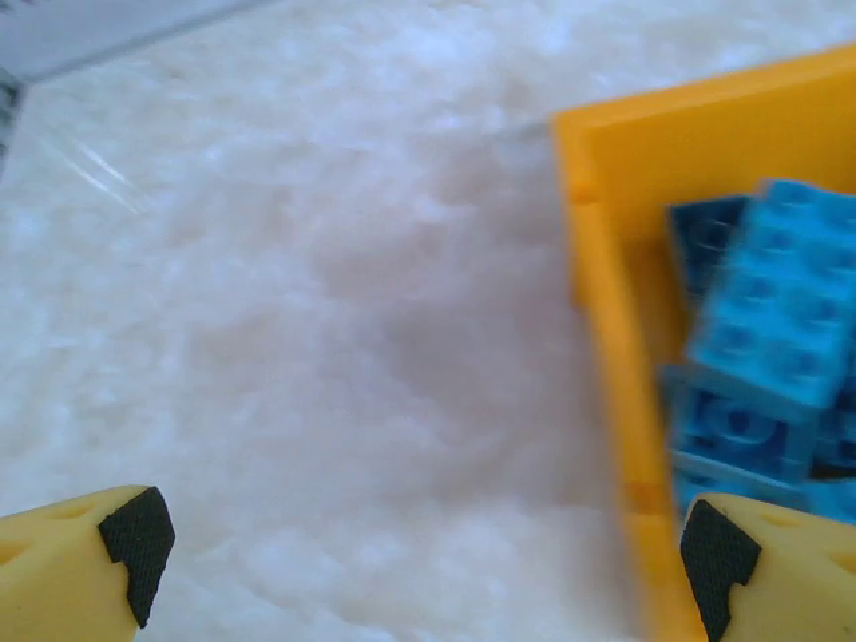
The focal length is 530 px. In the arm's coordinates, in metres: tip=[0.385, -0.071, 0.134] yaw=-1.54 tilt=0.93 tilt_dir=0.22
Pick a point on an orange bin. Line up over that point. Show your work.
Orange bin: pixel (609, 348)
Spot straight below the gripper: (499, 551)
Gap right in the image ~ 0.041 m
Gap up in the image ~ 0.047 m
Image right, in the arm's axes = (cos(yaw), sin(yaw)) = (cos(-1.54), sin(-1.54)) = (0.031, -1.000)
Image up, in the arm's axes = (-sin(yaw), cos(yaw)) = (1.000, 0.031)
Move = gap right * image right + gap up * image up = 0.041 * (0.031, -1.000) + 0.047 * (1.000, 0.031) = (0.048, -0.040) m
New position = tip + move = (0.385, -0.071) + (0.048, -0.040) = (0.433, -0.111) m
Distance to move = sqrt(0.048**2 + (-0.040)**2) = 0.062 m
Lined up before moving (within 0.02 m)? 0.062 >= 0.02, so no
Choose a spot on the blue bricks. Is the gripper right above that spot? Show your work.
Blue bricks: pixel (776, 308)
Spot straight below the gripper: (499, 551)
Gap right in the image ~ 0.087 m
Gap up in the image ~ 0.056 m
Image right, in the arm's axes = (cos(yaw), sin(yaw)) = (cos(-1.54), sin(-1.54)) = (0.031, -1.000)
Image up, in the arm's axes = (-sin(yaw), cos(yaw)) = (1.000, 0.031)
Move = gap right * image right + gap up * image up = 0.087 * (0.031, -1.000) + 0.056 * (1.000, 0.031) = (0.059, -0.085) m
New position = tip + move = (0.385, -0.071) + (0.059, -0.085) = (0.444, -0.156) m
Distance to move = sqrt(0.059**2 + (-0.085)**2) = 0.103 m
Lined up (within 0.02 m)? 0.103 >= 0.02, so no
